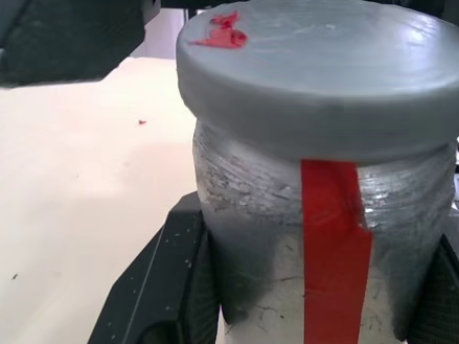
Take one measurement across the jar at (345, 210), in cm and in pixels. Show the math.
Physical size: about 4.0 cm
Edge pixels: (202, 210), (448, 210)
Size in pixels = 448 - 202 = 246 px
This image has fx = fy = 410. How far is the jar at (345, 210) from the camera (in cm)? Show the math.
Distance = focal length * physical size / size in pixels = 410 * 4.0 / 246 = 6.7 cm
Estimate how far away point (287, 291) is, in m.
0.066
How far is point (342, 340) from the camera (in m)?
0.070
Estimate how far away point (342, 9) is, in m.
0.075
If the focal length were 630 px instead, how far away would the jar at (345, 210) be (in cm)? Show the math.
Distance = focal length * physical size / size in pixels = 630 * 4.0 / 246 = 10.2 cm
